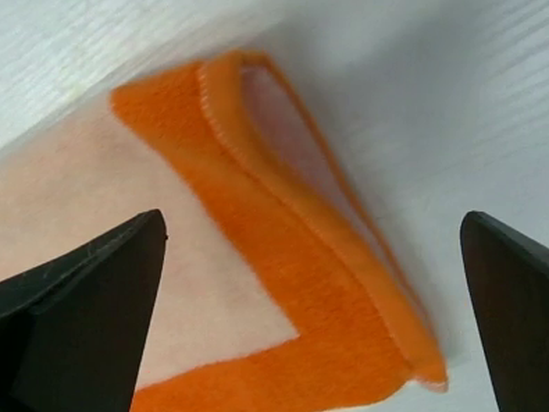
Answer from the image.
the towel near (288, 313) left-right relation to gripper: left
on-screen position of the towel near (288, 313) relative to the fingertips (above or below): below
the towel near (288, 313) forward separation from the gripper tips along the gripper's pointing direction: 0.020 meters
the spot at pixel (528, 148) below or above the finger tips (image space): above
